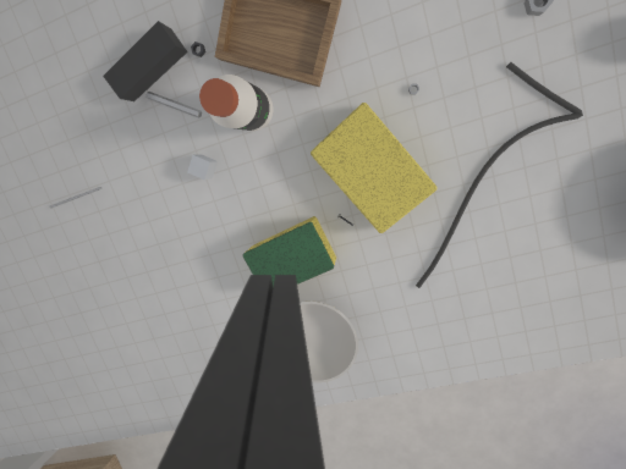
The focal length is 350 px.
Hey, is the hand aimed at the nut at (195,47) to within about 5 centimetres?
no
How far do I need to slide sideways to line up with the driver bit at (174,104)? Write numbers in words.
left fourteen centimetres
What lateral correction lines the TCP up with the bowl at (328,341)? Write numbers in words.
right three centimetres
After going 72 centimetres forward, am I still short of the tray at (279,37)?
no
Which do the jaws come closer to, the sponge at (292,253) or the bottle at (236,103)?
the bottle
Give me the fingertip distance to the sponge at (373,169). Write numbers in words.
twenty-nine centimetres
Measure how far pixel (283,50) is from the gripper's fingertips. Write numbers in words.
thirty-five centimetres
